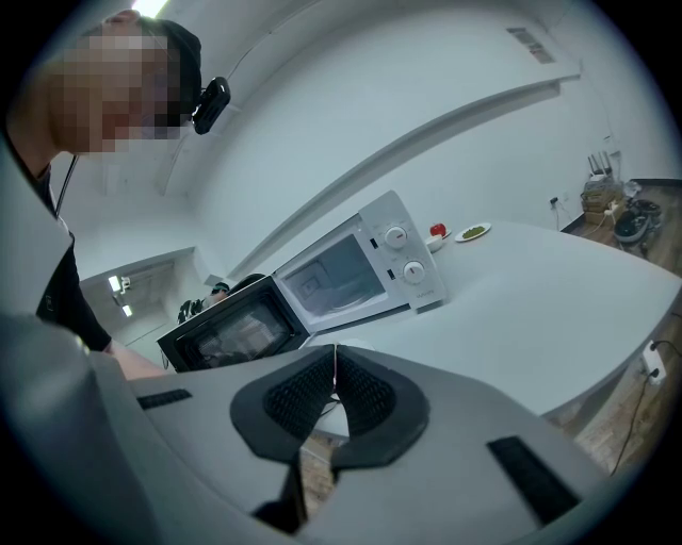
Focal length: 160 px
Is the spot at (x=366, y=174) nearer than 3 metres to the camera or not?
yes
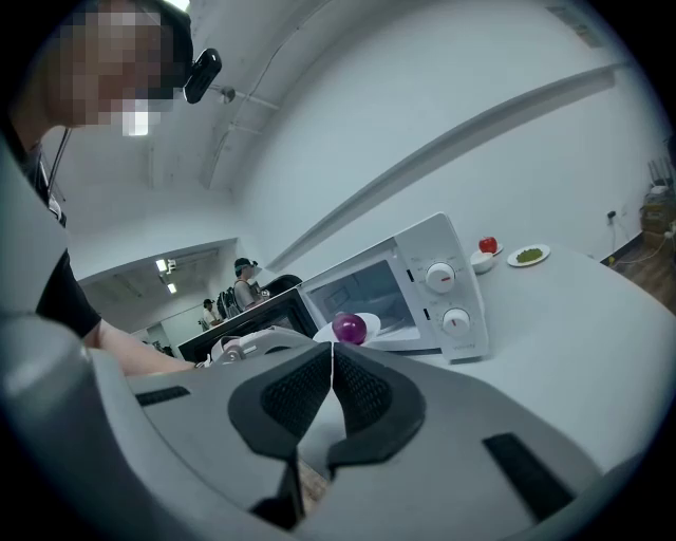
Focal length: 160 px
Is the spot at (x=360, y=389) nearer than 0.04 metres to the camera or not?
no
